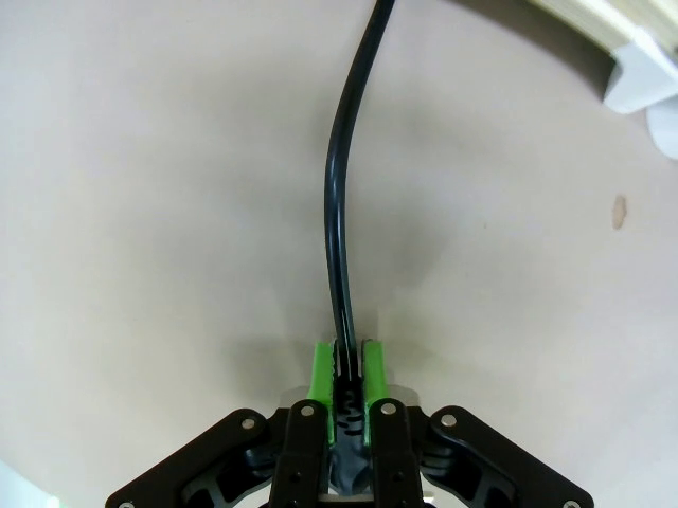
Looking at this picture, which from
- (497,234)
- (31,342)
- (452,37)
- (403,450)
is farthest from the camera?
(31,342)

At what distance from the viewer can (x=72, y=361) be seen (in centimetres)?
17.4

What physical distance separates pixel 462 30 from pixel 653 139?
0.110m

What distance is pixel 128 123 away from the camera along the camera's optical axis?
14.2cm

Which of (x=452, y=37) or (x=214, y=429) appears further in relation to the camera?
(x=452, y=37)

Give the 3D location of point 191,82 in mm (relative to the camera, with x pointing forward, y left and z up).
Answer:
(138, 61, 74)

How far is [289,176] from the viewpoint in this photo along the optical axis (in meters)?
0.148

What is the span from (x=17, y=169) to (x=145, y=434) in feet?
0.537

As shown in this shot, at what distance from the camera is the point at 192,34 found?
132 mm

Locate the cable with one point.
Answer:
(339, 213)

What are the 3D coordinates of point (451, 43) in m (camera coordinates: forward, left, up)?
(0.132, -0.045, 0.087)

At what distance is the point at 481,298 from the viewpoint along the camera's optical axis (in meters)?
0.159

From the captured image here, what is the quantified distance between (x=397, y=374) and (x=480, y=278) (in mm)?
57

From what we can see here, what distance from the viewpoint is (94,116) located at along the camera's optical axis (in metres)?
0.141

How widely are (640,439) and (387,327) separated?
0.208 m

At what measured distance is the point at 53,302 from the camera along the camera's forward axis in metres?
0.165

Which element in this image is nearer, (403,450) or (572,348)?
(403,450)

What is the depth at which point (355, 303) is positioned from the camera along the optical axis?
160 mm
